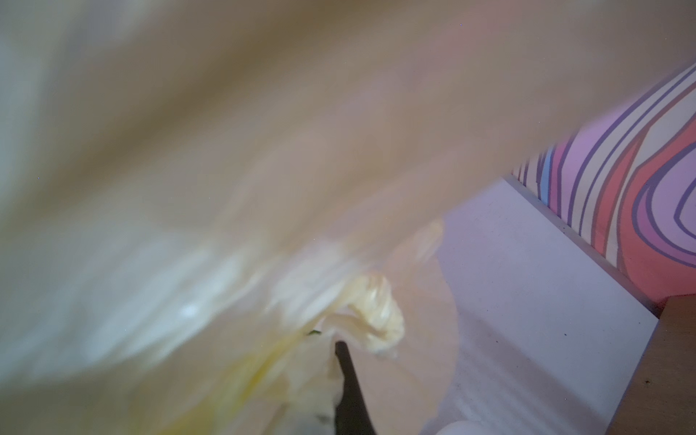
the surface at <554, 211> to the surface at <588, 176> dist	7.0 cm
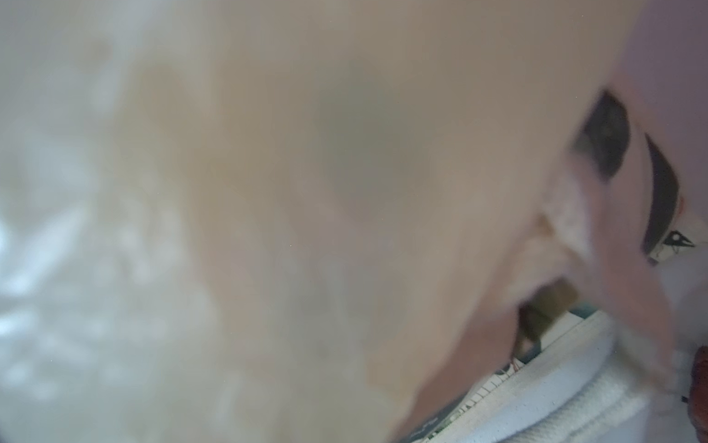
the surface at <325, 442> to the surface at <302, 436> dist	0.5 cm
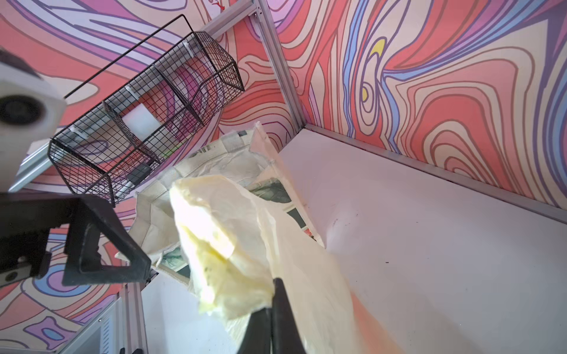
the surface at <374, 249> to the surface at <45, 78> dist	69.7 cm
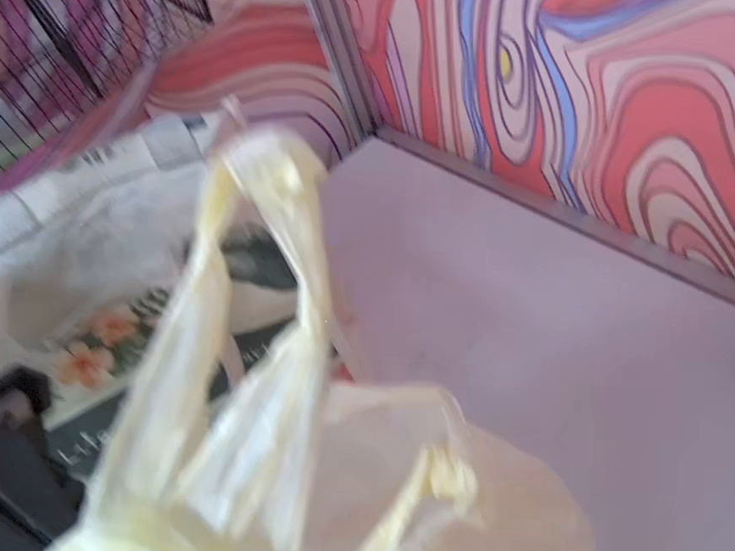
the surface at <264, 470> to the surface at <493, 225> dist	51.2 cm
